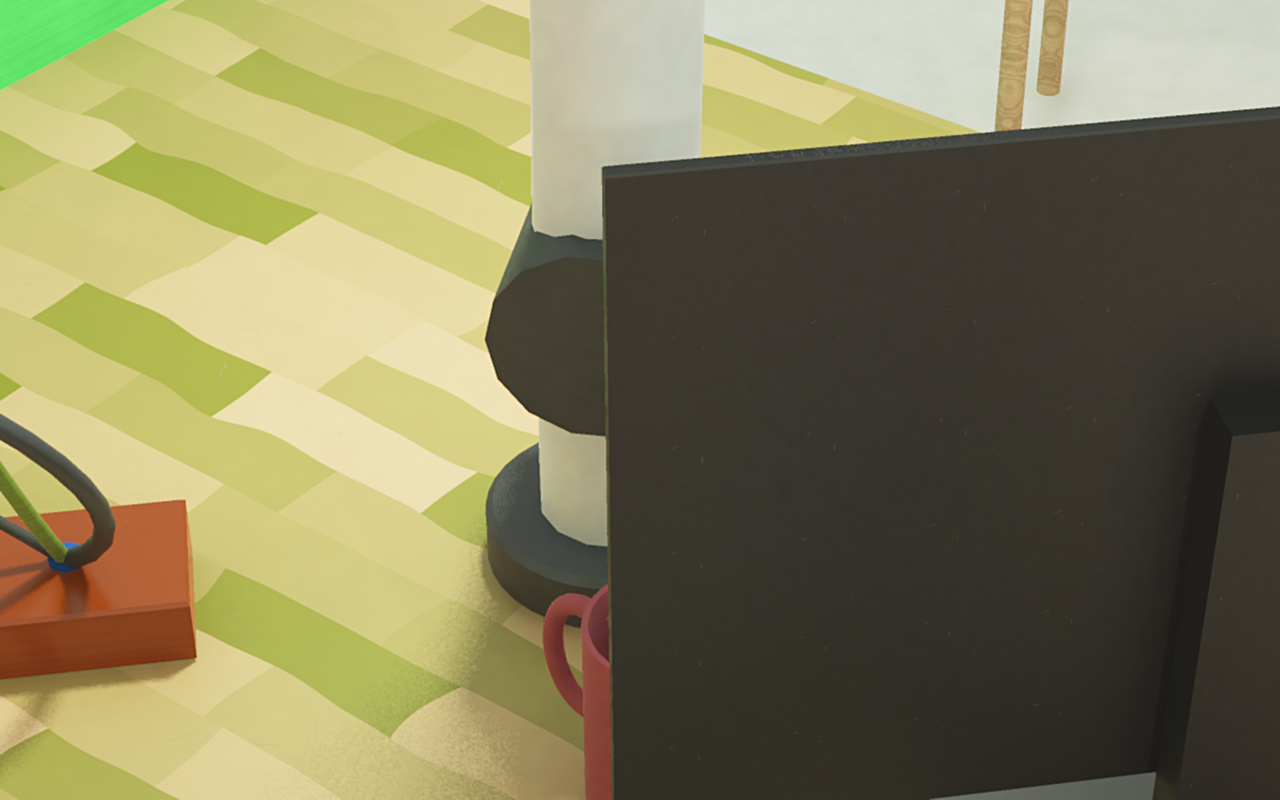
farther one between point (x=1195, y=717) and point (x=126, y=152) - Point (x=126, y=152)
camera depth of point (x=238, y=693) - 135 cm
depth reading for point (x=1050, y=224) - 101 cm
lens-to-point (x=5, y=493) distance - 130 cm
